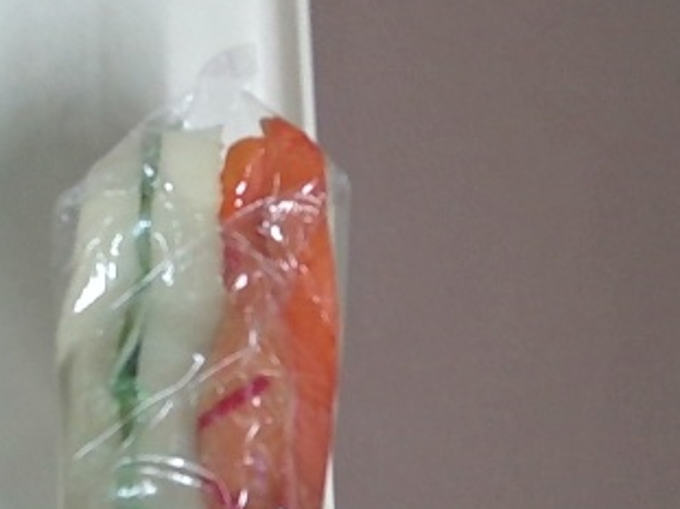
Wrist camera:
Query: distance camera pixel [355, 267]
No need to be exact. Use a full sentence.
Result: The z-distance from the camera to pixel [355, 267] is 10 in.
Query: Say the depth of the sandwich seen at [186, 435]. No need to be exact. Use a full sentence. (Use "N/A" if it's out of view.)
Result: From where the picture was taken, the sandwich seen at [186, 435] is about 5 in away.
